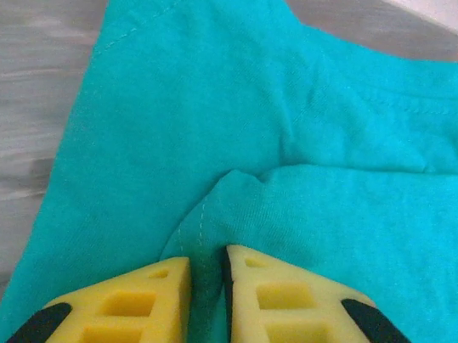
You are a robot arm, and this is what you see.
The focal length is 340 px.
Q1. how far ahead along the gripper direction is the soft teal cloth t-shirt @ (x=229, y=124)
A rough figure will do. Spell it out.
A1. Twenty-six millimetres

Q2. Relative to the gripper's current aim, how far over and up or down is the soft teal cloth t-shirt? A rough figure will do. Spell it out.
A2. Right: seven millimetres and up: thirty-one millimetres

